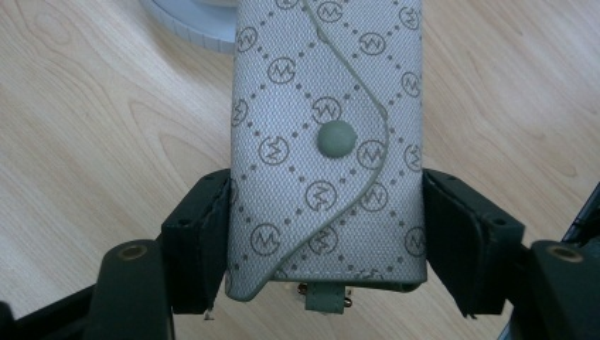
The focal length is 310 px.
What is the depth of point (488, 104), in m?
0.252
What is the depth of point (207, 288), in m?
0.070
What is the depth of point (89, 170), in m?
0.183
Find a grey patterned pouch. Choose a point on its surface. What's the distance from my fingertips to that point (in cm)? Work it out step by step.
Where the fingertips would meet: at (323, 187), depth ~ 11.2 cm
Grey patterned pouch: at (329, 142), depth ~ 8.0 cm
Ahead = object depth - fingertip depth = 8.0 - 11.2 = -3.2 cm
Right of the fingertips ~ -0.1 cm
Down from the fingertips ~ -1.4 cm
Distance = sqrt(ahead**2 + right**2 + down**2) = sqrt((-3.2)**2 + (-0.1)**2 + (-1.4)**2) = 3.5 cm
